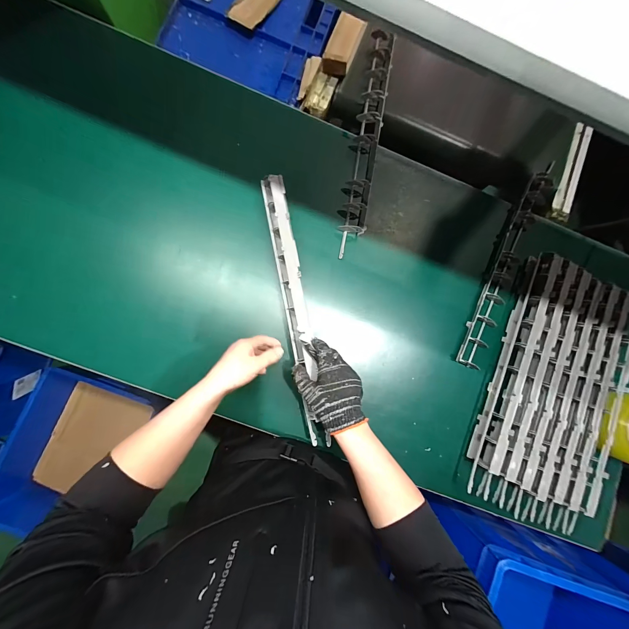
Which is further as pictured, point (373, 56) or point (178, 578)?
point (373, 56)

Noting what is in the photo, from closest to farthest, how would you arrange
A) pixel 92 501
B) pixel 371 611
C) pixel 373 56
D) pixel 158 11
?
1. pixel 371 611
2. pixel 92 501
3. pixel 373 56
4. pixel 158 11

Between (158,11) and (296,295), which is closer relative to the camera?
(296,295)

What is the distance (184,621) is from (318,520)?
0.379ft

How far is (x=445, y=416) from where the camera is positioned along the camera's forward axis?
52.3cm

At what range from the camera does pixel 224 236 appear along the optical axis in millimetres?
508

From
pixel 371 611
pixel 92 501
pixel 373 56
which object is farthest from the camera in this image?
pixel 373 56

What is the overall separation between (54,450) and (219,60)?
56.77 inches

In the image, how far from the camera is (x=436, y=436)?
516mm

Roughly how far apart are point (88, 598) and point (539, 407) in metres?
0.636

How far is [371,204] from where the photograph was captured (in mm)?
533

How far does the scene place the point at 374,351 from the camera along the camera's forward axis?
20.78 inches

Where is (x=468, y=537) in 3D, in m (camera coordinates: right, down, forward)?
(0.342, 0.495, 0.604)

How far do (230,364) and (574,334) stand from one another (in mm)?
613

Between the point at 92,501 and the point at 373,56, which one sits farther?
the point at 373,56

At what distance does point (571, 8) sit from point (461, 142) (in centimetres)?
20.3

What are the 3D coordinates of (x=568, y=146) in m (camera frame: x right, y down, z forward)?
(0.538, -0.355, 0.575)

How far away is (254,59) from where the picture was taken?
2.001 ft

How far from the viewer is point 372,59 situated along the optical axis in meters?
0.556

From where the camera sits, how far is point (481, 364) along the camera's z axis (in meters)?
0.530

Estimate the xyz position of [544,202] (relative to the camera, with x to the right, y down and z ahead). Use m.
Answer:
(0.480, -0.233, 0.567)

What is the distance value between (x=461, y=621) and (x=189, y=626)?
0.243 metres

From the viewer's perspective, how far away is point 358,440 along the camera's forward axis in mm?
375
